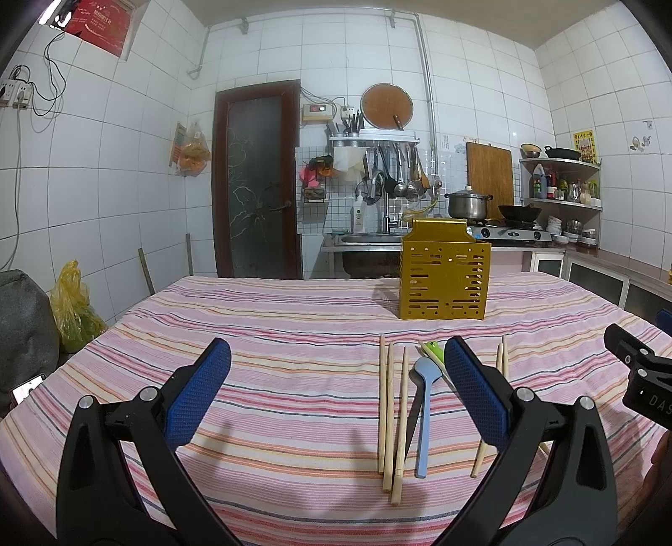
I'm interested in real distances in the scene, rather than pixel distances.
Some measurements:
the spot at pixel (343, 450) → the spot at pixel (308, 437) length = 1.3 inches
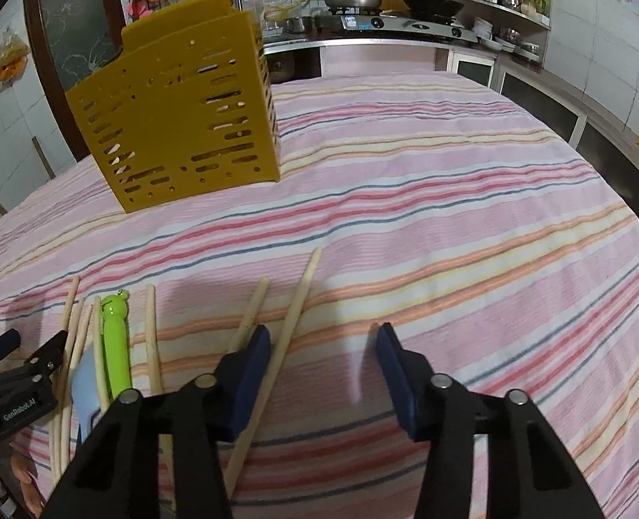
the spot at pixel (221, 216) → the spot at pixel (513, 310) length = 7.6 inches
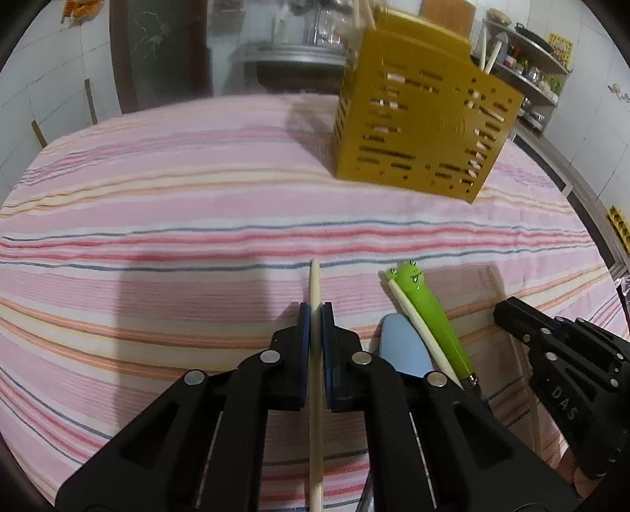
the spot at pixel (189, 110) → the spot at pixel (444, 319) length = 14.4 inches
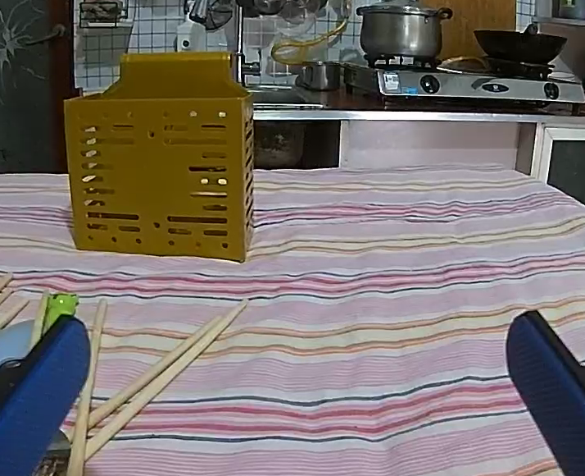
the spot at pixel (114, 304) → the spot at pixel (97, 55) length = 59.5 inches
